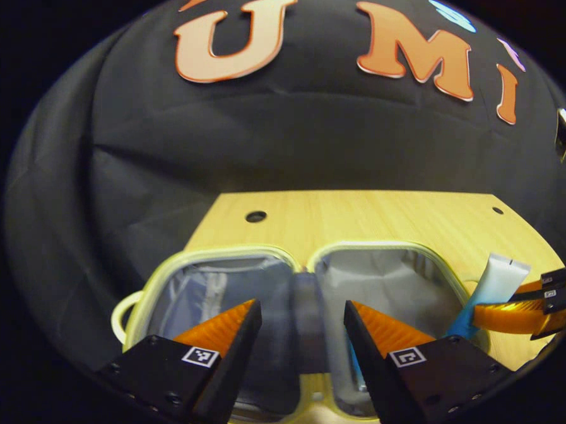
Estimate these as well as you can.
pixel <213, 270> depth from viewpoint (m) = 0.30
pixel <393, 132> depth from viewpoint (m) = 0.42
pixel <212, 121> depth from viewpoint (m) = 0.43
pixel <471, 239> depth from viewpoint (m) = 0.33
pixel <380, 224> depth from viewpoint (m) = 0.44
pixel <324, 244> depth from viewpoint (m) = 0.40
